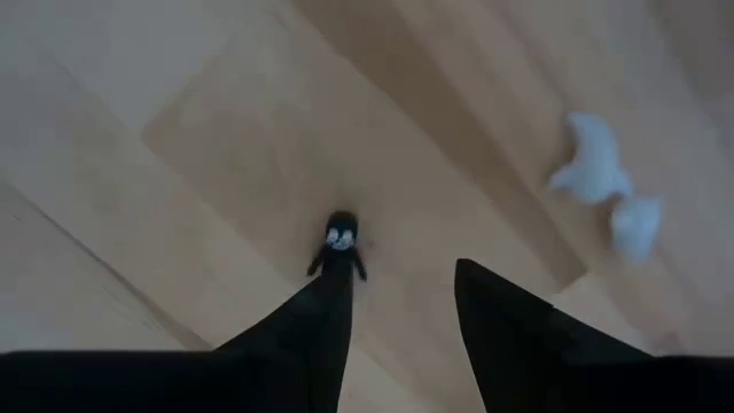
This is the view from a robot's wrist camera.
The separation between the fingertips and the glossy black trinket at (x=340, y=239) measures 31 millimeters.
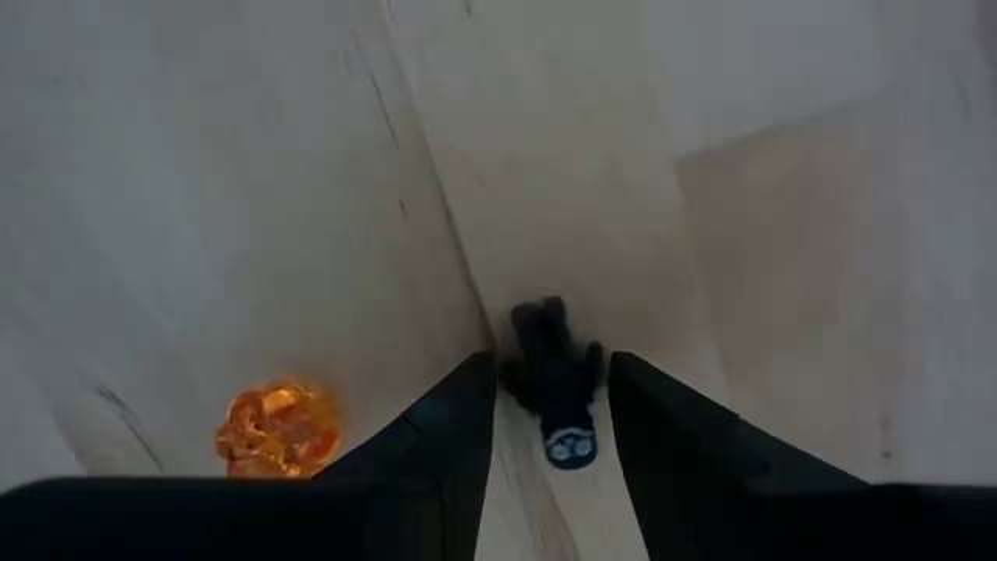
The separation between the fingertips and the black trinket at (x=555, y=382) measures 10 millimeters.
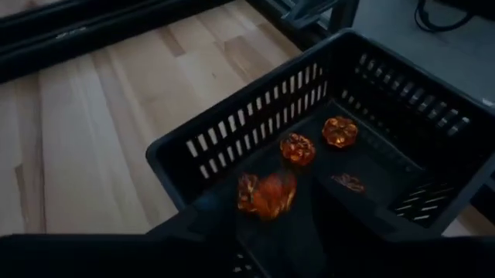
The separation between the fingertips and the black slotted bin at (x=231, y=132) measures 51 millimeters.
